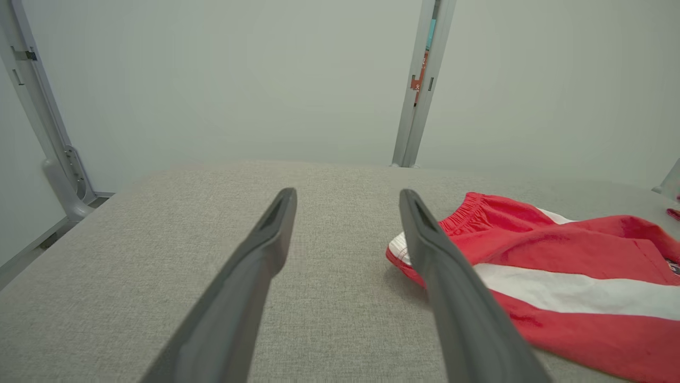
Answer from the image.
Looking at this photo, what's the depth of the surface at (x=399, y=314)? 0.221 meters
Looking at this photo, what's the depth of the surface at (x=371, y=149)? 0.789 meters
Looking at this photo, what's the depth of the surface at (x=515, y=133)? 0.775 meters
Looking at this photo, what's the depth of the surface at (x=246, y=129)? 0.750 meters
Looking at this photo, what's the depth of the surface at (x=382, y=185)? 0.407 meters
